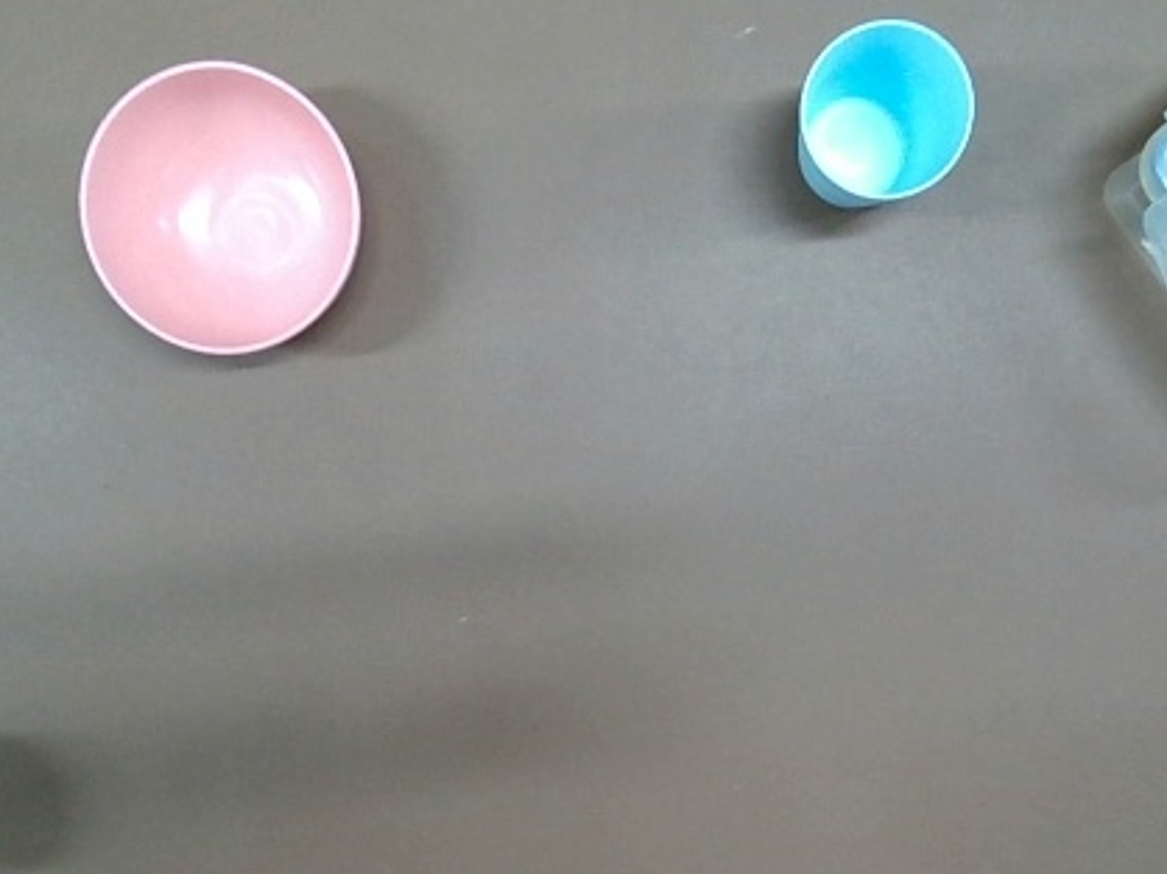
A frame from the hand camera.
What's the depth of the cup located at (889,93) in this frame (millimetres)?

approx. 533mm

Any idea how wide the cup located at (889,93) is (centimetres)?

approx. 8.6cm

